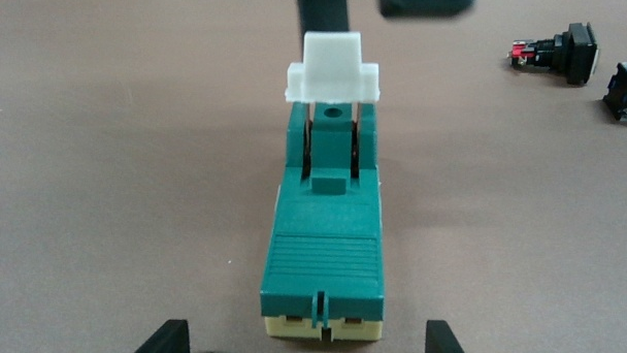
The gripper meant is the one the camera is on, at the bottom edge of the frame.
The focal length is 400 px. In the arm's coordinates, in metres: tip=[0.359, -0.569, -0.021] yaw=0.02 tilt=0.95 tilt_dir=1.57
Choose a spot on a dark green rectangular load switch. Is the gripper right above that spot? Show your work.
Dark green rectangular load switch: at (325, 234)
Where the gripper would land: (308, 343)
Error right in the picture ≈ 0.006 m
Error up in the picture ≈ 0.022 m
Picture right, in the arm's axes = (cos(yaw), sin(yaw)) = (cos(0.02), sin(0.02)) = (1.000, 0.020)
Picture up, in the arm's axes = (-sin(yaw), cos(yaw)) = (-0.020, 1.000)
Move = error right * picture right + error up * picture up = 0.006 * (1.000, 0.020) + 0.022 * (-0.020, 1.000) = (0.006, 0.022) m
Target = tip + move = (0.359, -0.569) + (0.006, 0.022) = (0.365, -0.547) m
Distance to move = sqrt(0.006^2 + 0.022^2) = 0.023 m
Lined up (within 0.02 m)? 0.023 >= 0.02, so no
